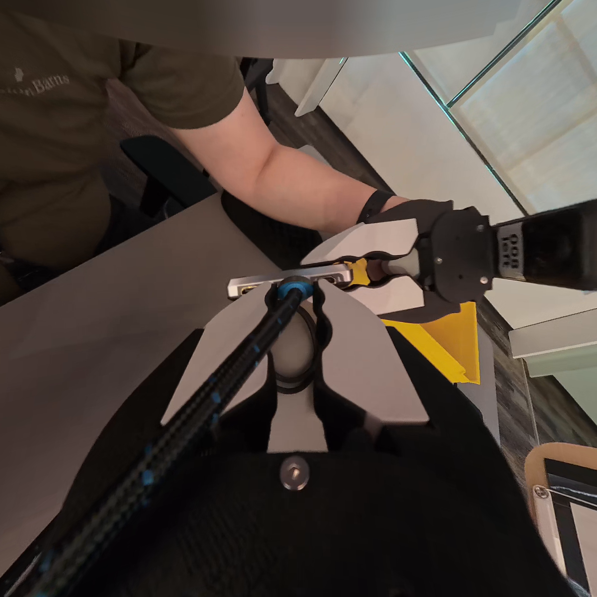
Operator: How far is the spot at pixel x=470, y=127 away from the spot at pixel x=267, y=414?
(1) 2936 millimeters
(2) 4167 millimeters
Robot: (1) 2936 millimeters
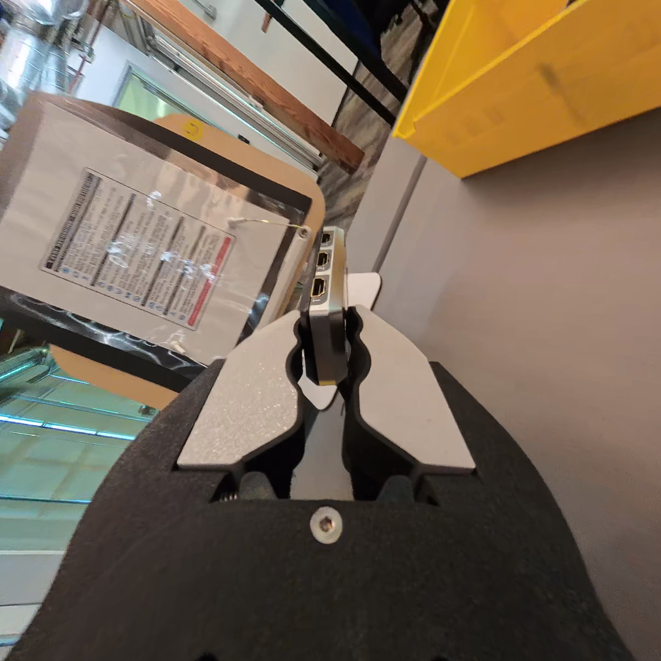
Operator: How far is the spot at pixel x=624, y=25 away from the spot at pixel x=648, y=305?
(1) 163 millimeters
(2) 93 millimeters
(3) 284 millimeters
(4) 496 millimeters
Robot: (1) 163 millimeters
